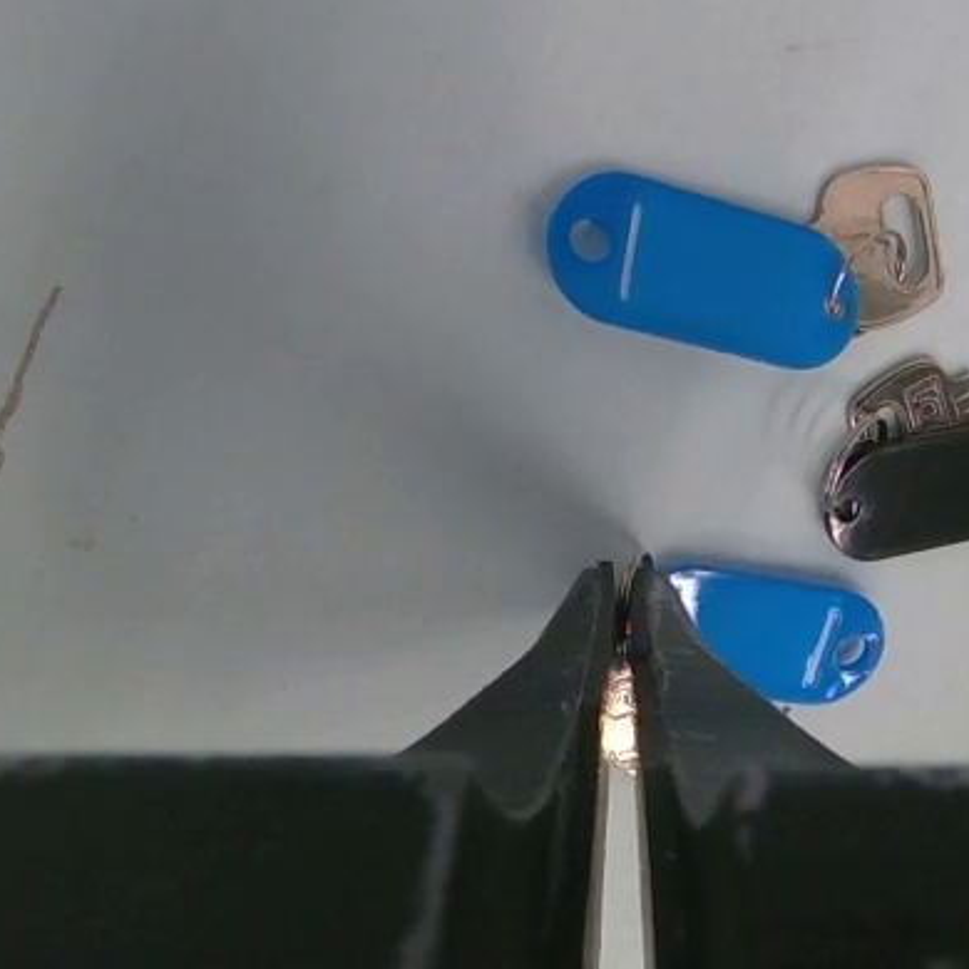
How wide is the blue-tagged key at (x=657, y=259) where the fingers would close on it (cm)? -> 2.1 cm.
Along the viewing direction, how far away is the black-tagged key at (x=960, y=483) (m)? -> 0.169 m.
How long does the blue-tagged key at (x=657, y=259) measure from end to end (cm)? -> 4.9 cm.
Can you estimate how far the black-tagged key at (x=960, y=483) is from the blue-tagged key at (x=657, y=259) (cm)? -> 7.0 cm.
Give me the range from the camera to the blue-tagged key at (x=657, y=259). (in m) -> 0.137 m.
